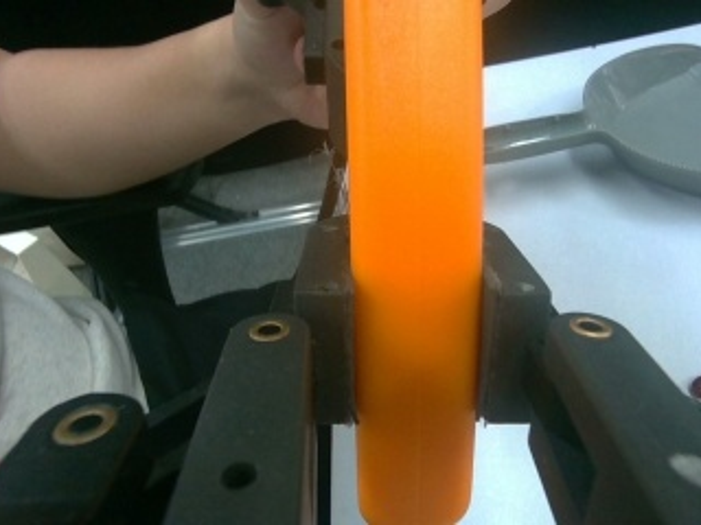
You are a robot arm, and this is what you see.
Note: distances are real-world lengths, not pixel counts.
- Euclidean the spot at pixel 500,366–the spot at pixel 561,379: 0.6in
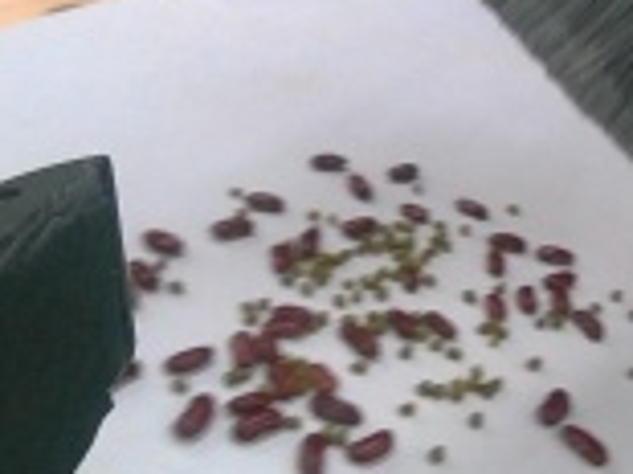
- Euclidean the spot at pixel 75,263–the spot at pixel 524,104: 17.2in
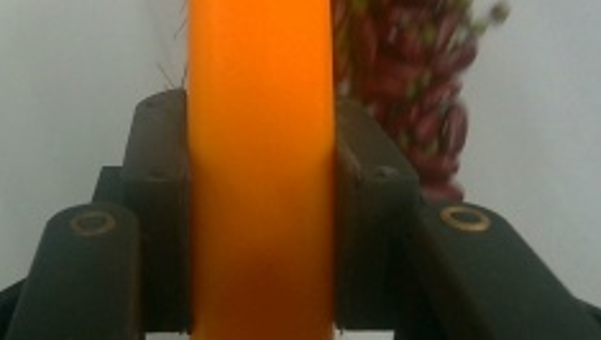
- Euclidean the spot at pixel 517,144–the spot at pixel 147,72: 4.3in
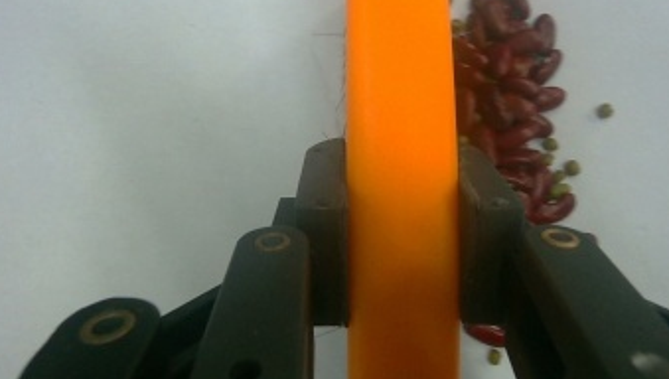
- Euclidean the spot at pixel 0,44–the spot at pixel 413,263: 7.5in
